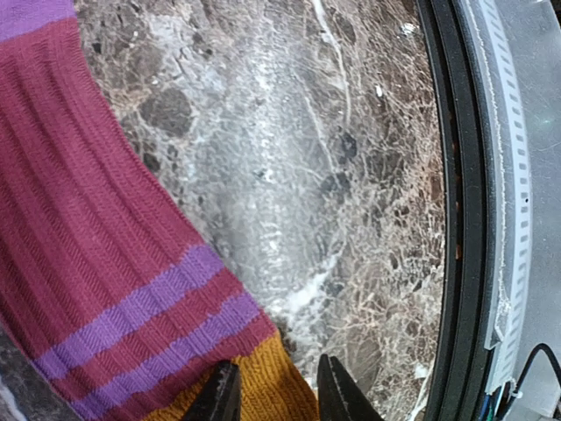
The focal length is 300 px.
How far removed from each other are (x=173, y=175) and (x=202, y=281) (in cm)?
3.4

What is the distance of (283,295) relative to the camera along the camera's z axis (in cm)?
10.4

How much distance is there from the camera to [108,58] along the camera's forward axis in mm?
80

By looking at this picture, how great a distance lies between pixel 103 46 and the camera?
0.079m

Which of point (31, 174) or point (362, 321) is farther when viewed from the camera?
point (362, 321)

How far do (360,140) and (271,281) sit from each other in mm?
65

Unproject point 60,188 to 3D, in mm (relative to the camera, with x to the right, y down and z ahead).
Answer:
(-59, -7, 70)

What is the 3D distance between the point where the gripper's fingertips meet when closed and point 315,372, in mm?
25

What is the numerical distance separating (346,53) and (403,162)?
0.177 feet

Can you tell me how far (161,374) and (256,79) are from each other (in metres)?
0.103

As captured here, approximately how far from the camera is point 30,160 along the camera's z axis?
66 millimetres

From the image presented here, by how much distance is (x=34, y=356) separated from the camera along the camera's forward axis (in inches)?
2.54

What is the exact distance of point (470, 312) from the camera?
5.93 inches

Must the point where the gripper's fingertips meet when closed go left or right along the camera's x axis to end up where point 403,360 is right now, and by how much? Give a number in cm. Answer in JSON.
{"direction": "right", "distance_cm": 6.3}

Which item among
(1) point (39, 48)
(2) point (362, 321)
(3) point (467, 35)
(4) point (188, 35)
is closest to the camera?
(1) point (39, 48)

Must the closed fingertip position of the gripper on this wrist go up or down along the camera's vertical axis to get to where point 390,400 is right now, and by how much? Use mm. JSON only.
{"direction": "down", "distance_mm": 44}

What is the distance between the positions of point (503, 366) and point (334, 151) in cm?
23.2

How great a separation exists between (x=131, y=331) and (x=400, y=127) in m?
0.132

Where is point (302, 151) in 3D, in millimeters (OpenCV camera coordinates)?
(11, -22, 106)

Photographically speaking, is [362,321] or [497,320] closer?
[362,321]

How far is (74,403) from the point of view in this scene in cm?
6.9

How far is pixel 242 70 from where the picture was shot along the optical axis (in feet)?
0.319

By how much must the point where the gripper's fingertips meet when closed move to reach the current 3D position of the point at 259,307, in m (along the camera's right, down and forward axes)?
(-0.007, -0.023, 0.001)

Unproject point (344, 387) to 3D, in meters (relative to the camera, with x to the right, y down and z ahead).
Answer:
(0.019, 0.047, 0.069)

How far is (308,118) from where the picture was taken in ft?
0.352

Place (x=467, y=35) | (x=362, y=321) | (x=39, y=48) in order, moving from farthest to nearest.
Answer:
1. (x=467, y=35)
2. (x=362, y=321)
3. (x=39, y=48)
